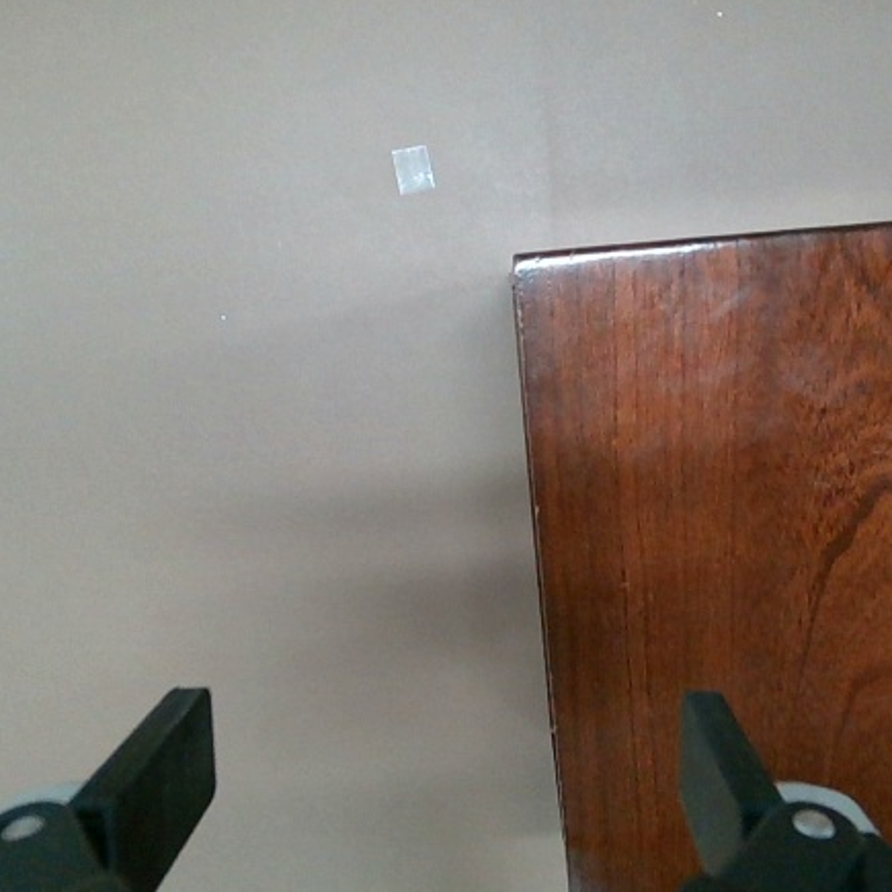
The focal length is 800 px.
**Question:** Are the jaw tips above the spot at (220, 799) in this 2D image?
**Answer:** Yes.

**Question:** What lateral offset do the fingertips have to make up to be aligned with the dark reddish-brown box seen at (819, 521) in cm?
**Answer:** My estimate is 15.6 cm to the right.

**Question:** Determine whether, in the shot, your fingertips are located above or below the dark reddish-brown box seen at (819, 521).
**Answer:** The fingertips appear below the dark reddish-brown box seen at (819, 521) in the shot.

